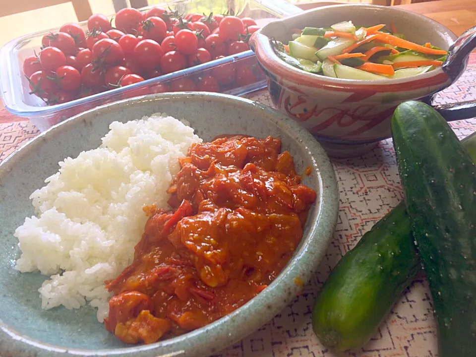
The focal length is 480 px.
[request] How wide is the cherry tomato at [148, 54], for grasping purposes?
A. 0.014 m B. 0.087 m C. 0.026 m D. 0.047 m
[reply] C. 0.026 m
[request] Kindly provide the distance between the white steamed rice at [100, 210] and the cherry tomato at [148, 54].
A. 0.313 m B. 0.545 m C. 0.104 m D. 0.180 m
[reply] D. 0.180 m
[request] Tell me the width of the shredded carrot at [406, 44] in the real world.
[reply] 0.006 m.
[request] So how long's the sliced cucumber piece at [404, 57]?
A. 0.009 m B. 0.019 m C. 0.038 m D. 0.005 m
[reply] C. 0.038 m
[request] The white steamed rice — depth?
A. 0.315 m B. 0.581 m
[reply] A. 0.315 m
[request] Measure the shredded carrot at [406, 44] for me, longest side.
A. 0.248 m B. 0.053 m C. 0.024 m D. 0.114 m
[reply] B. 0.053 m
